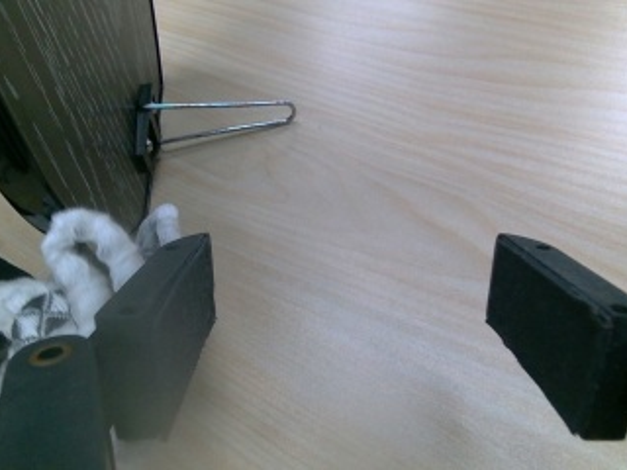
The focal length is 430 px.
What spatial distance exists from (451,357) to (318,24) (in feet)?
0.703

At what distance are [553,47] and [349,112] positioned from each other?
4.64 inches

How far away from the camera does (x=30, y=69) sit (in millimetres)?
102

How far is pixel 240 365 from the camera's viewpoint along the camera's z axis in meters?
0.153

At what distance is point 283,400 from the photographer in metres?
0.145

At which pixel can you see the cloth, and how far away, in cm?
(67, 239), 9.5 cm

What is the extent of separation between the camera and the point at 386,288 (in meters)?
0.163

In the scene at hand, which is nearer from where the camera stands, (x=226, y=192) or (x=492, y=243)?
(x=492, y=243)

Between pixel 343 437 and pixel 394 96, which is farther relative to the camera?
pixel 394 96

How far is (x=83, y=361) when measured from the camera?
6.0 cm

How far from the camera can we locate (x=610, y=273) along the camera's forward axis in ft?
0.512

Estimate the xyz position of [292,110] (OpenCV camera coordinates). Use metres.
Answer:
(-0.011, -0.064, 0.219)

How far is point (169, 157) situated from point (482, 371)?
171mm

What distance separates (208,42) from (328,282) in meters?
0.187

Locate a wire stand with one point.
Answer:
(224, 118)

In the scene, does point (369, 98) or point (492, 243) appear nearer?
point (492, 243)

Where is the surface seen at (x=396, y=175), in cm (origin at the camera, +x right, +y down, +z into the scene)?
(3.8, -2.7, 19.2)

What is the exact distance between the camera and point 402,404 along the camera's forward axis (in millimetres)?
140

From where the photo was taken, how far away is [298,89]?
232mm
